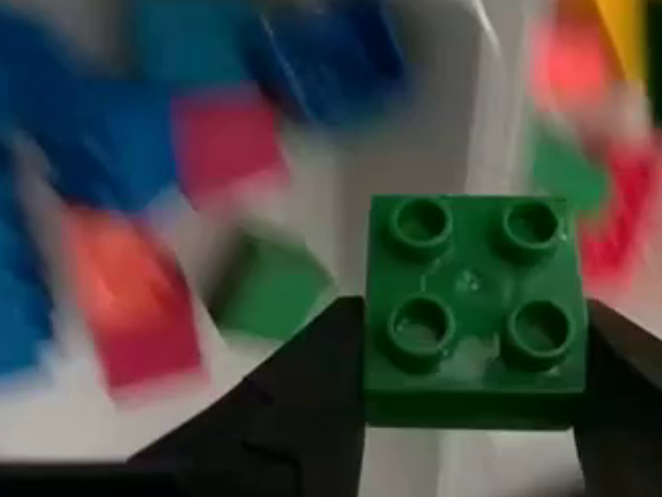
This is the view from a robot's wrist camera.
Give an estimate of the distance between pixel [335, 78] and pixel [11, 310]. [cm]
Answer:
10.5 centimetres
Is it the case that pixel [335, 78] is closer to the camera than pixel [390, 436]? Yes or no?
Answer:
yes
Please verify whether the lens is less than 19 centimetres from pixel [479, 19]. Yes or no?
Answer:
yes
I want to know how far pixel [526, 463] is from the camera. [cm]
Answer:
36.0 centimetres
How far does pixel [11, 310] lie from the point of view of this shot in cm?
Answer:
18.6 centimetres
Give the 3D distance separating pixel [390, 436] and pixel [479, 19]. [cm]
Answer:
14.8 centimetres
